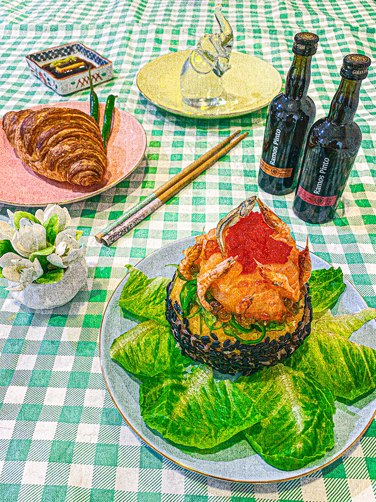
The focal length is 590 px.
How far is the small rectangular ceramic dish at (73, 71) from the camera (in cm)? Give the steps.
Opposite edges: (36, 77), (103, 57)
Actual span: about 9.0 cm
Span in pixels = sqrt((103 - 36)^2 + (77 - 57)^2) = 70 px
Depth = focal length * actual span / span in pixels = 590 * 9.0 / 70 = 75.9 cm
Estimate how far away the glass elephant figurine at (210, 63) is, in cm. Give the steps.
Opposite edges: (217, 4), (219, 105)
Actual span: about 11.5 cm
Span in pixels = sqrt((219 - 217)^2 + (105 - 4)^2) = 101 px
Depth = focal length * actual span / span in pixels = 590 * 11.5 / 101 = 67.2 cm
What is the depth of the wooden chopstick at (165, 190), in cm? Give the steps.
Opposite edges: (100, 242), (244, 132)
Actual span: about 17.9 cm
Span in pixels = sqrt((244 - 100)^2 + (242 - 132)^2) = 181 px
Depth = focal length * actual span / span in pixels = 590 * 17.9 / 181 = 58.3 cm
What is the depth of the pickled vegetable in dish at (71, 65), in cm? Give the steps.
Opposite edges: (42, 67), (95, 65)
Actual span: about 6.8 cm
Span in pixels = sqrt((95 - 42)^2 + (67 - 65)^2) = 53 px
Depth = focal length * actual span / span in pixels = 590 * 6.8 / 53 = 75.7 cm
